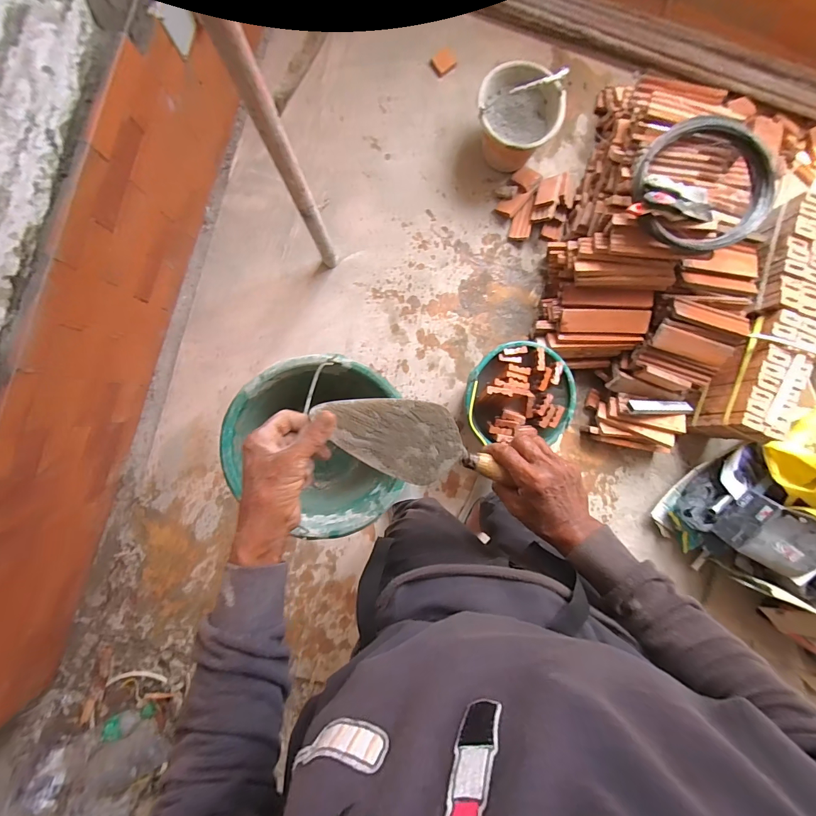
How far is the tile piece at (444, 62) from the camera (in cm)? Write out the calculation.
Opposite edges: (433, 71), (454, 54)
True size ≈ 8.3 cm
Size in the image = sqrt((454 - 433)^2 + (71 - 54)^2) = 27 px
Focal length ≈ 380 px
Depth = focal length * true size / size in the image = 380 * 8.3 / 27 = 116.8 cm
